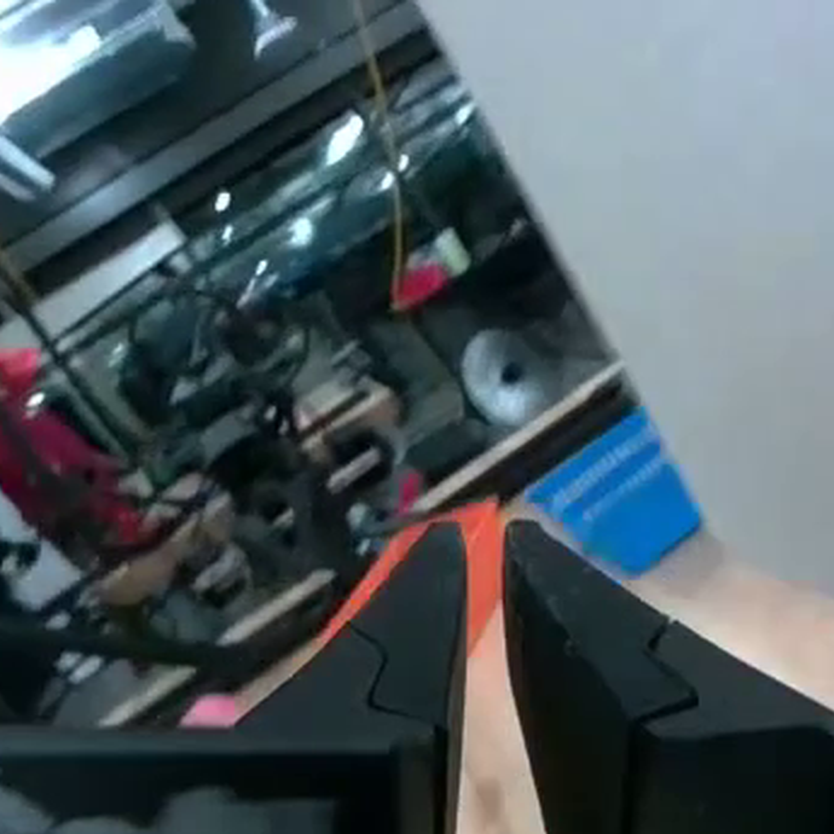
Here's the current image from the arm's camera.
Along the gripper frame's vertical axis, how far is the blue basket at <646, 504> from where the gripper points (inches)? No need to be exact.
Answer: The TCP, moving up or down in the tool frame to center on the blue basket at <646, 504>, needs to go 7 in down.
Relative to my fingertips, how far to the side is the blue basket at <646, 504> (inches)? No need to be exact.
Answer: Roughly 5 in right for the blue basket at <646, 504>.
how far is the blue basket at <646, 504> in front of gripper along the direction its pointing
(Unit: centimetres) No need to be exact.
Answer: Something like 37 cm.
